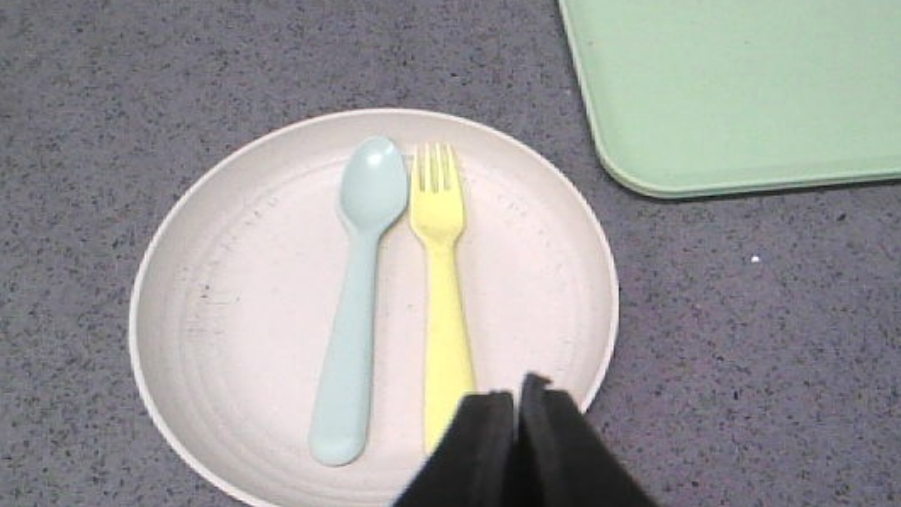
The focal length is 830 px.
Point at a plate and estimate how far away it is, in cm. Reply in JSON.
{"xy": [238, 278], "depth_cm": 37.5}
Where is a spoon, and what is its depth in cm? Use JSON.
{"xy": [374, 176], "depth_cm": 39.8}
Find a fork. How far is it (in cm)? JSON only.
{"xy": [436, 215], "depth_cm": 39.3}
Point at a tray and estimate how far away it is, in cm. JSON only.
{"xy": [772, 34], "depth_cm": 47.9}
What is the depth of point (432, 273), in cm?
37.5
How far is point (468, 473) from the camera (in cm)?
9.3
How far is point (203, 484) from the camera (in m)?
0.33
